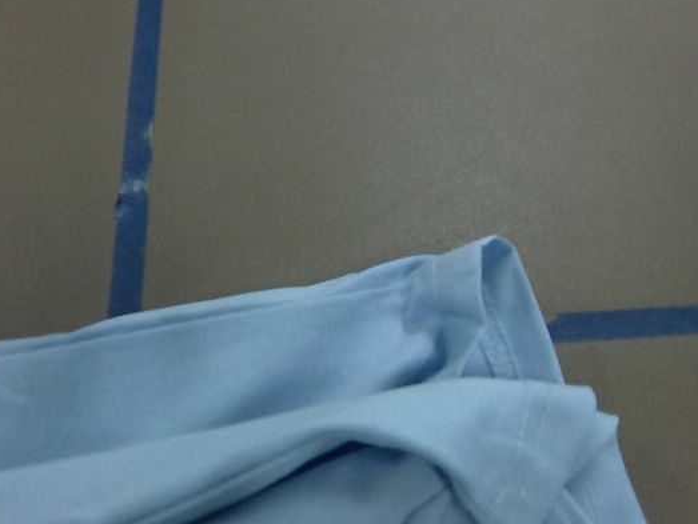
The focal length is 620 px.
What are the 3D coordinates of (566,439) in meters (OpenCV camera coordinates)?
(0.059, 0.049, 0.167)

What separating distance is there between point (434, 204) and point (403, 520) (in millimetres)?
107

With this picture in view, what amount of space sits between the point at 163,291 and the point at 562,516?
135mm

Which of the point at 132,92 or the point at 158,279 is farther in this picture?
the point at 132,92

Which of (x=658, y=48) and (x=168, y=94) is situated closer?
(x=168, y=94)

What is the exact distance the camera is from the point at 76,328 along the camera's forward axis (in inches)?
7.56

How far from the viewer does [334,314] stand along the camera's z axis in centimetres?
19.0

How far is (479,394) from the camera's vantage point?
0.543ft

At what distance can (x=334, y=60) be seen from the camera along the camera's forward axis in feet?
0.821

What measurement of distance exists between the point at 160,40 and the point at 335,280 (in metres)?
0.130

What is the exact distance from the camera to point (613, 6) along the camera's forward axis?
0.273m

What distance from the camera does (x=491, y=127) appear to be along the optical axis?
0.777 feet

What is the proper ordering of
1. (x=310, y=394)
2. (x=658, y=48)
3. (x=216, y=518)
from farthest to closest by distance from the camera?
(x=658, y=48) → (x=310, y=394) → (x=216, y=518)

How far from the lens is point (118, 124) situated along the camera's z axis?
0.756ft

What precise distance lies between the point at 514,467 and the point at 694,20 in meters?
0.225

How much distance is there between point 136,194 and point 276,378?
86mm

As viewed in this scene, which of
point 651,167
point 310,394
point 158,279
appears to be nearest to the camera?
point 310,394

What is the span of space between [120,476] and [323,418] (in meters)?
0.052

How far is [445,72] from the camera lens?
0.250m

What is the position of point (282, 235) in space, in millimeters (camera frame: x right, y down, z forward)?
(-23, -9, 211)

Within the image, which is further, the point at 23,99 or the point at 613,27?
the point at 613,27

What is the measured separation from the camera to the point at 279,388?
18.0 centimetres

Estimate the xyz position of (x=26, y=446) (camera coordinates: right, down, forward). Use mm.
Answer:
(-89, 51, 173)
